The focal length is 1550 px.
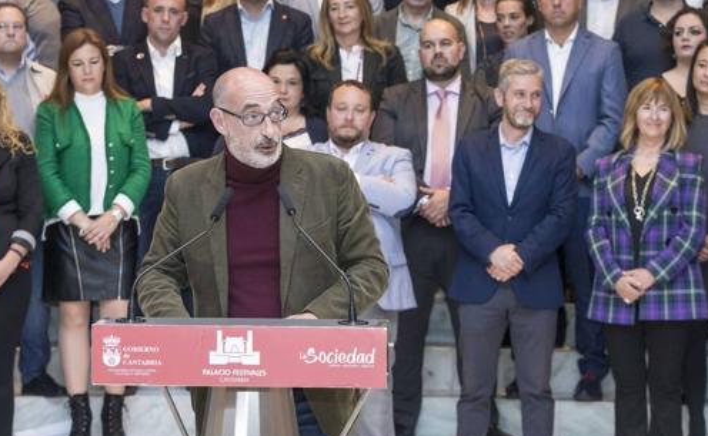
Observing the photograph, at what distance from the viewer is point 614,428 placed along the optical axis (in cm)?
687

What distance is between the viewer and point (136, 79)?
7489 mm

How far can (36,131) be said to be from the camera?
7.06 meters

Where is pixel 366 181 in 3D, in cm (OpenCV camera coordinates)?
(5, -15, 657)

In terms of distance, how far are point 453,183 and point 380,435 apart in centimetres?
113

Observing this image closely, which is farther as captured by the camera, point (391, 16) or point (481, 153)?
point (391, 16)

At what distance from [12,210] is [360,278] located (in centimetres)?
300

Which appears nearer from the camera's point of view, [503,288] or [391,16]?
[503,288]

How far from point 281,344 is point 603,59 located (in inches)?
172

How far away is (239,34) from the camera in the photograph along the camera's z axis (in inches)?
310

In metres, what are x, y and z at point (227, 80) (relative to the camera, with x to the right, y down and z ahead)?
(-0.32, -0.35, 3.95)

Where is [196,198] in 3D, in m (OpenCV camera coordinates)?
(-0.42, -0.05, 4.09)

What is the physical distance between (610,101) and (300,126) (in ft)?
4.80

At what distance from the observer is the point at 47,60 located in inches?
315

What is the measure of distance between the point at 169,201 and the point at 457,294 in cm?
277

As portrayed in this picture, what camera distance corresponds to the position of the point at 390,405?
21.8 ft

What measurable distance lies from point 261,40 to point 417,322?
6.02ft

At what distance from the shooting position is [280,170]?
4.04m

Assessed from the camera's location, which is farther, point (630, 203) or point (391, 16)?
point (391, 16)

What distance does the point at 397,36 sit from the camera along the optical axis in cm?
793

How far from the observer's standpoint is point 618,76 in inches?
289
